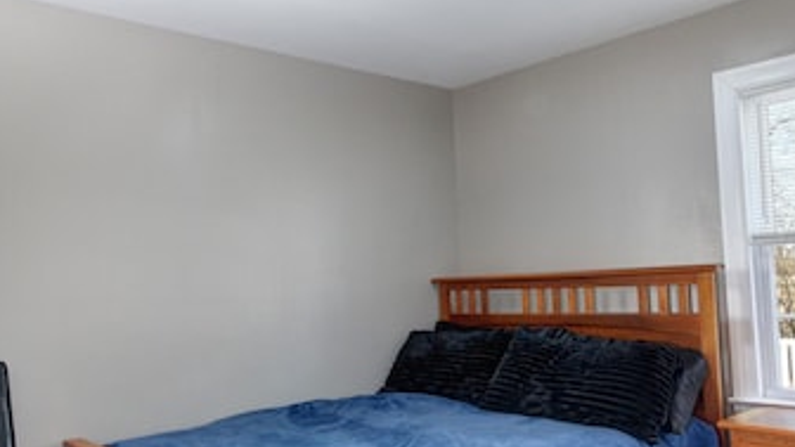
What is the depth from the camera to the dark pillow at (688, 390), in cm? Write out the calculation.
Opposite edges: (689, 349), (680, 433)
True span parallel to the image plane ≈ 35.0 cm
Apparent span = √((689 - 680)² + (433 - 349)²) = 84 px
Focal length ≈ 760 px
Depth = focal length × true span / apparent span = 760 × 35.0 / 84 = 316.7 cm
